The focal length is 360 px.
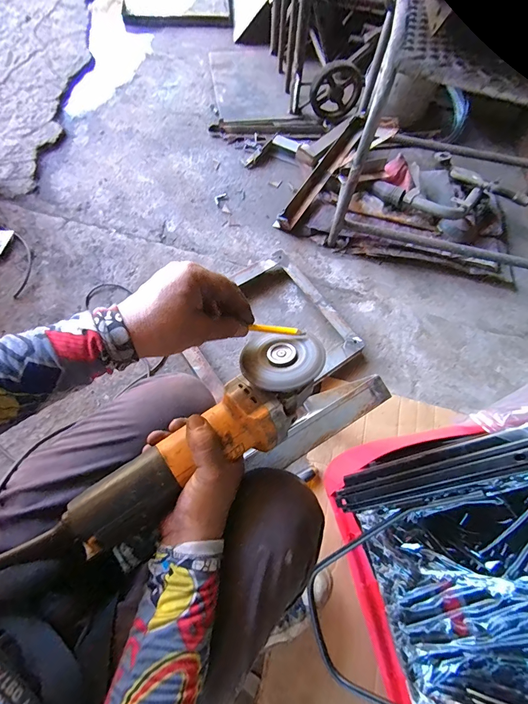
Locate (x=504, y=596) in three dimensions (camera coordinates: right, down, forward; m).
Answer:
(0.344, 0.349, 0.509)

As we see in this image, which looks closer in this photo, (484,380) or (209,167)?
(484,380)

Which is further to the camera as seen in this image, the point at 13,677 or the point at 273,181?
the point at 273,181

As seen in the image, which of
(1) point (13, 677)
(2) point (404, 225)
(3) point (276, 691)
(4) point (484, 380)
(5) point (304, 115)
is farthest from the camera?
(5) point (304, 115)

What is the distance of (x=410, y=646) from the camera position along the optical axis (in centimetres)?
58.5

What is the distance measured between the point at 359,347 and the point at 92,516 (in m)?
0.74

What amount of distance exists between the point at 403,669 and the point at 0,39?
228.2 centimetres

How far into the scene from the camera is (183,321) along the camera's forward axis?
11.77 inches

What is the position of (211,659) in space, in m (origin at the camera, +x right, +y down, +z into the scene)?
(-0.043, 0.255, 0.295)

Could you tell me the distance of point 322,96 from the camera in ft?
4.26

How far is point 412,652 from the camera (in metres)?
0.58

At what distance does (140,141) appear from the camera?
4.038ft

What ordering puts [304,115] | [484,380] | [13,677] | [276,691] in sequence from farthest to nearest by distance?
[304,115] → [484,380] → [276,691] → [13,677]

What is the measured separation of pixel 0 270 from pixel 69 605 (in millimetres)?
923

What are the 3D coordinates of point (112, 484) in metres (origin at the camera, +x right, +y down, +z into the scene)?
(-0.136, 0.119, 0.320)

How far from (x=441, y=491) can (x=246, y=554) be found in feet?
1.10

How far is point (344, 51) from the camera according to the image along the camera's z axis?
144.3 cm

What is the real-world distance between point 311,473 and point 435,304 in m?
0.63

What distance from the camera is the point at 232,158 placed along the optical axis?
1.23 m

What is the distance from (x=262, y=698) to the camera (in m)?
0.62

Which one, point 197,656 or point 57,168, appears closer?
point 197,656

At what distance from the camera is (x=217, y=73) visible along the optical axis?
142.1 cm

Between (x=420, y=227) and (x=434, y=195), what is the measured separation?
0.364ft
